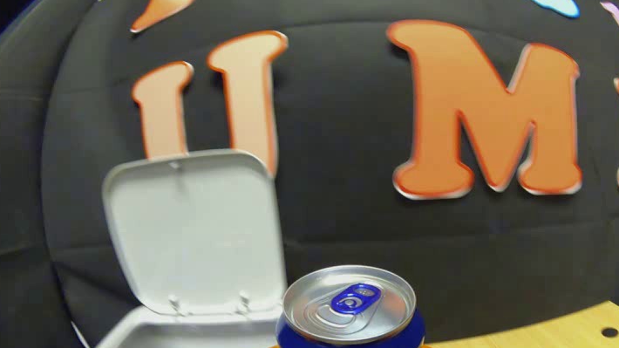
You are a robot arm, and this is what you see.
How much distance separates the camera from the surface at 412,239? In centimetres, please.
Roughly 38.8 centimetres from the viewpoint.
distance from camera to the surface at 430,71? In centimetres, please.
Approximately 35.8 centimetres.
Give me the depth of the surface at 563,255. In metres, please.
About 0.349 metres.
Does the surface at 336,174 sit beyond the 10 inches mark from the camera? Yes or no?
yes
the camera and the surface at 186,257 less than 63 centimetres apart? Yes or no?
yes
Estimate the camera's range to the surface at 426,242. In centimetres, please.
It's roughly 38.5 centimetres from the lens.
